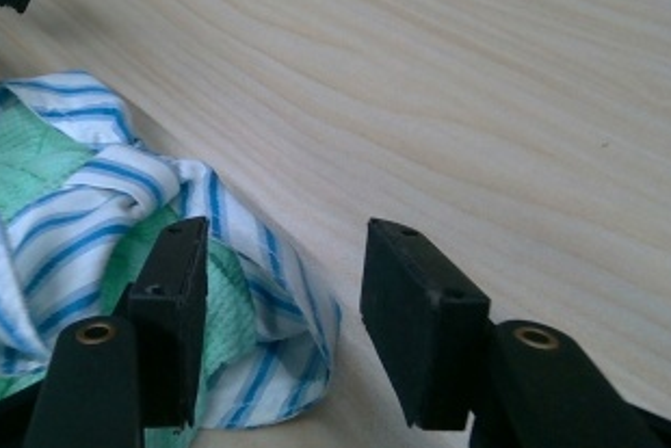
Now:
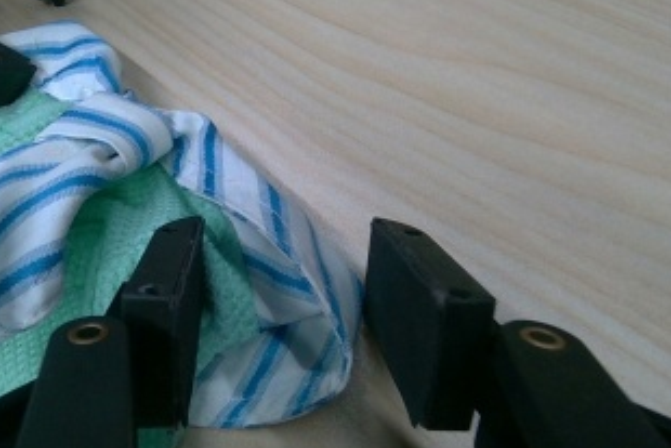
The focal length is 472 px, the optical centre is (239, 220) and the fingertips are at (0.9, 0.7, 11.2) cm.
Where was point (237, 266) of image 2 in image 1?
[240, 288]
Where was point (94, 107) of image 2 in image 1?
[113, 159]
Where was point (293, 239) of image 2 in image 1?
[286, 273]
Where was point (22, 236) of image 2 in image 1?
[67, 278]
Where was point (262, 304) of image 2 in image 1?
[261, 322]
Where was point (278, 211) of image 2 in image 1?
[274, 250]
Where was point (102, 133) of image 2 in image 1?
[123, 184]
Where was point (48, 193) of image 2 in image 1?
[86, 241]
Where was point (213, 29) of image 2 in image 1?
[210, 82]
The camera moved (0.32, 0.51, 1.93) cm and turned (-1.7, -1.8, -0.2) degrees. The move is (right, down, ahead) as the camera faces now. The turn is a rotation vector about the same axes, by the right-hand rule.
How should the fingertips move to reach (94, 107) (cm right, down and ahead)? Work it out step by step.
In image 1: (113, 159)
Lens distortion: small
Corrected for the turn = (113, 159) rotated by (1.7, 1.8, 0.2) degrees = (128, 145)
Shift in y = 145 − 107 = 38 px
Pixels from centre = 145 − 220 = -75 px
Depth = (focal length × move down − pixels from centre × move ahead) ÷ shift = (472 × 0.51 − (-75) × 1.93) ÷ 38 = (240.72 − (-144.75)) ÷ 38 = 385.47 ÷ 38 = 10.1 cm
Right of the camera = (x − centre x) × depth ÷ focal length = (94 − 239) × 10.1 ÷ 472 = -3.1 cm
Down from the camera = (y − centre y) × depth ÷ focal length = (107 − 220) × 10.1 ÷ 472 = -2.4 cm
Offset = (right, down, depth) − fingertips = (-3.1, -2.4, 10.1) − (0.9, 0.7, 11.2) = (-4.0, -3.1, -1.1) cm
If I closed now, would that point be between the fingertips? no
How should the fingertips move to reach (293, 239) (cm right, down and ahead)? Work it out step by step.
In image 1: (286, 273)
Lens distortion: small
Corrected for the turn = (286, 273) rotated by (1.7, 1.8, 0.2) degrees = (301, 259)
Shift in y = 259 − 239 = 20 px
Pixels from centre = 259 − 220 = 39 px
Depth = (focal length × move down − pixels from centre × move ahead) ÷ shift = (472 × 0.51 − 39 × 1.93) ÷ 20 = (240.72 − 75.27) ÷ 20 = 165.45 ÷ 20 = 8.3 cm
Right of the camera = (x − centre x) × depth ÷ focal length = (293 − 239) × 8.3 ÷ 472 = 0.9 cm
Down from the camera = (y − centre y) × depth ÷ focal length = (239 − 220) × 8.3 ÷ 472 = 0.3 cm
Offset = (right, down, depth) − fingertips = (0.9, 0.3, 8.3) − (0.9, 0.7, 11.2) = (0.0, -0.4, -2.9) cm
If I closed now, would that point be between the fingertips? maybe
